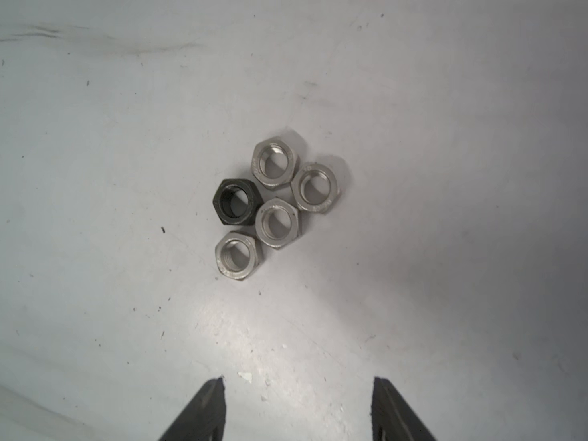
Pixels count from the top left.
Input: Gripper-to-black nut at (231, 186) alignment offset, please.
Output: Left 0.038 m, up 0.048 m
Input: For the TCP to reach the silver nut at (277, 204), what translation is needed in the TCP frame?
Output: Left 0.014 m, up 0.040 m, forward 0.072 m
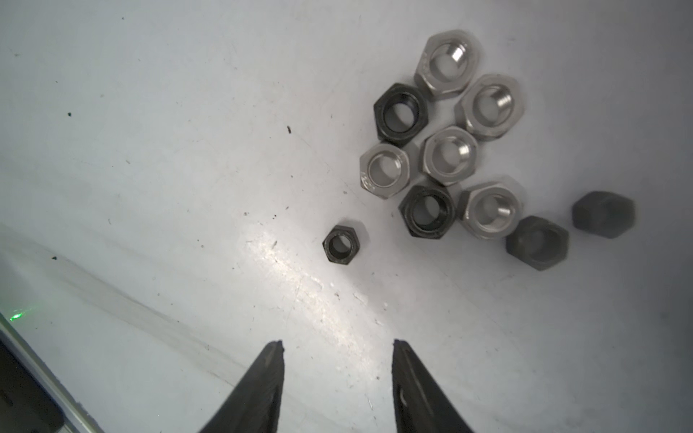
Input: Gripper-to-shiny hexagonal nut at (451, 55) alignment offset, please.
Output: Right 0.051 m, up 0.100 m
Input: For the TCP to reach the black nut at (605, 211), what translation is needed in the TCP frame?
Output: Right 0.116 m, up 0.042 m, forward 0.035 m
